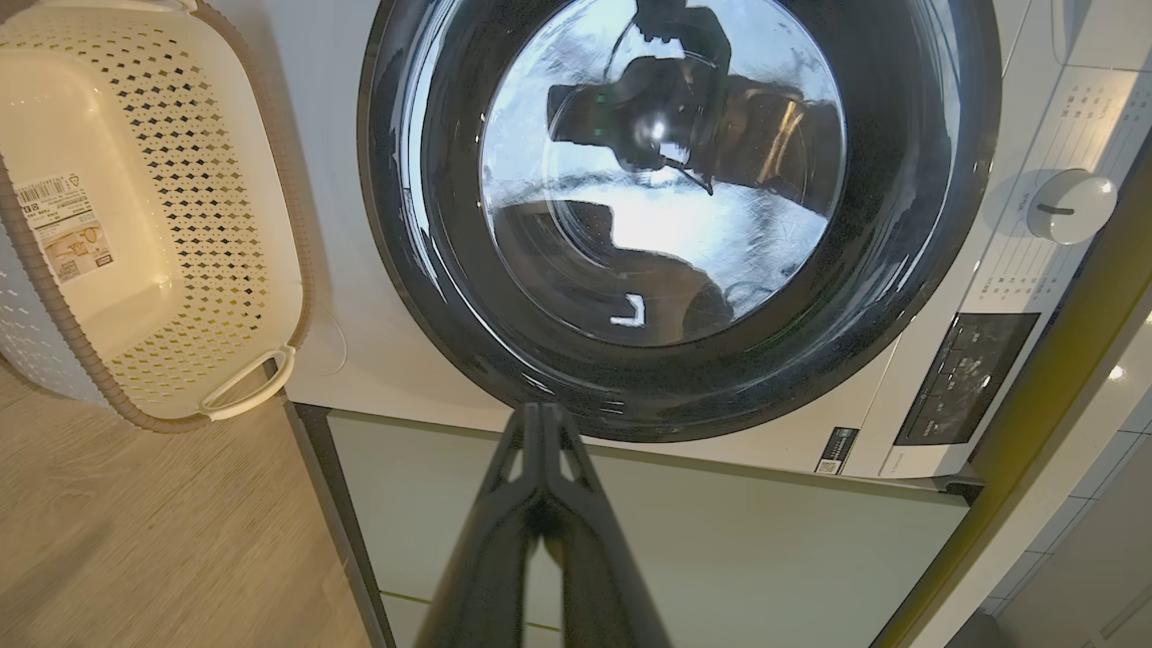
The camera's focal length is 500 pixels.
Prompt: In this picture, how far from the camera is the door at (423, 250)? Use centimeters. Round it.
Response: Its depth is about 45 cm.

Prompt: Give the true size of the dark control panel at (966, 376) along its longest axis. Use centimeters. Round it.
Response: That's around 14 cm.

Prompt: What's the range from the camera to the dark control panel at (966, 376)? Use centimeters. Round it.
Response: It's about 44 cm away.

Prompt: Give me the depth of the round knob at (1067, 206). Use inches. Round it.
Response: Roughly 14 in from the viewpoint.

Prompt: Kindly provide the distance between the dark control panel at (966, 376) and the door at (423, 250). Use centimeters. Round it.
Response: Looks like 50 cm.

